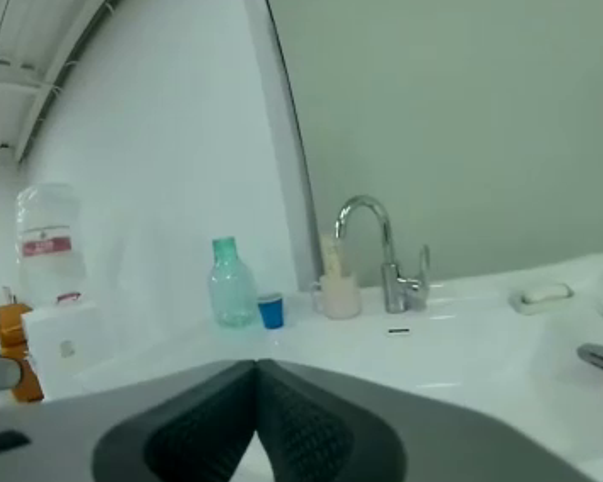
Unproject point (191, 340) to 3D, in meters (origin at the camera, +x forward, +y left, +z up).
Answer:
(0.582, 0.270, -0.255)

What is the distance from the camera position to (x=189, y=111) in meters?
0.81

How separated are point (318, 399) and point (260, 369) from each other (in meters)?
0.03

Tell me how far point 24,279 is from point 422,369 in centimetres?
120.8

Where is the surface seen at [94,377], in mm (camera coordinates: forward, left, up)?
(346, 369, -262)

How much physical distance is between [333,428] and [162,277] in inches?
42.54

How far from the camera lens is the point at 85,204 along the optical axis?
4.234 ft

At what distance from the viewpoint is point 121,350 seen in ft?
4.08

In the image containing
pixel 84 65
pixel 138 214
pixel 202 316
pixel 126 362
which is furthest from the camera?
pixel 84 65

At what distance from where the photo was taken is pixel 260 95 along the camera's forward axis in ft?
2.25

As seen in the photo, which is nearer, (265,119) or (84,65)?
(265,119)

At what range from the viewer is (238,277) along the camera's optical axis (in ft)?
2.10

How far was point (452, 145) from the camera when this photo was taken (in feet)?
2.11

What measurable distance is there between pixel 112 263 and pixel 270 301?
3.643ft

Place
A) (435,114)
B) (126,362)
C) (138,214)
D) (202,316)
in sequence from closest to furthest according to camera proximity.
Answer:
(126,362) → (435,114) → (202,316) → (138,214)

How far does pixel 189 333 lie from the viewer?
614 millimetres

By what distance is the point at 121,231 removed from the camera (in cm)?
109.4

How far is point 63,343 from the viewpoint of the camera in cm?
63.4

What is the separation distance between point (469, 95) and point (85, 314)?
1.44 m

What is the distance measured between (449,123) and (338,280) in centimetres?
52.6

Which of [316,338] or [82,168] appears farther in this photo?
[82,168]

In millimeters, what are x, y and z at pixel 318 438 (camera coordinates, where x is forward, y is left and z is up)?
(72, -8, -64)

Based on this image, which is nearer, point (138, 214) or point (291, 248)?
point (291, 248)
